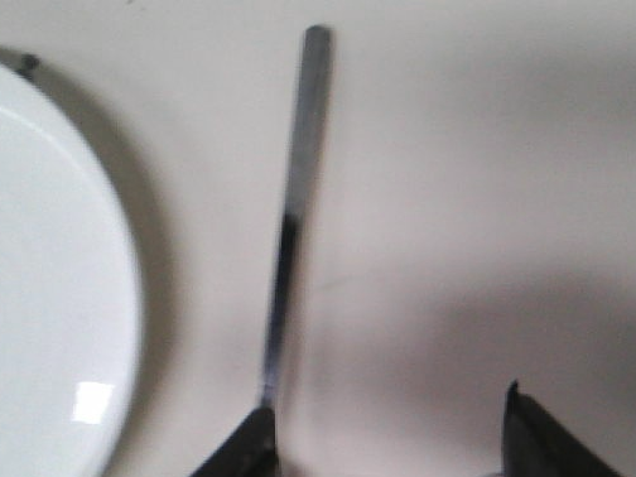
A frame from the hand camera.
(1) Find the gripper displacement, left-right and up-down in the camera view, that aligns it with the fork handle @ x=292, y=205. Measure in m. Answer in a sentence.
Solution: Slide 0.031 m left and 0.024 m up.
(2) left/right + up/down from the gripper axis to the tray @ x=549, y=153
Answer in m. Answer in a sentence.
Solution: It's 0.047 m right and 0.040 m up.
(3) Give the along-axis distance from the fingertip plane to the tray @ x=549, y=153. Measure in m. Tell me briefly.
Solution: Estimated 0.091 m.
